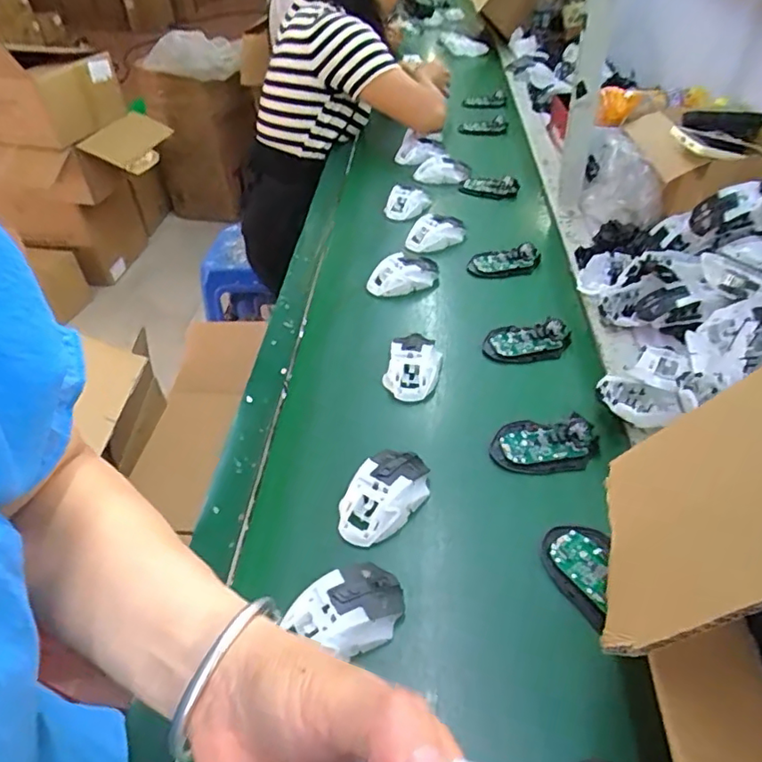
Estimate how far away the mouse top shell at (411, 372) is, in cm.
73.4
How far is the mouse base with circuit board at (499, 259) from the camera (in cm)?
92.2
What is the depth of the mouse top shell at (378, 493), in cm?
58.9
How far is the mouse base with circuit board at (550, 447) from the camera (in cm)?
63.0
